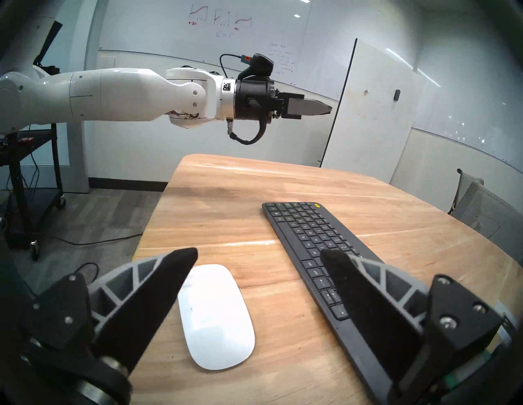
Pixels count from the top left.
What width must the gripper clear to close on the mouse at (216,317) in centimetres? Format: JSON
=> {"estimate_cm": 5.8}
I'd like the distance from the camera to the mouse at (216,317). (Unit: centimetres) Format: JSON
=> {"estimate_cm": 16.1}
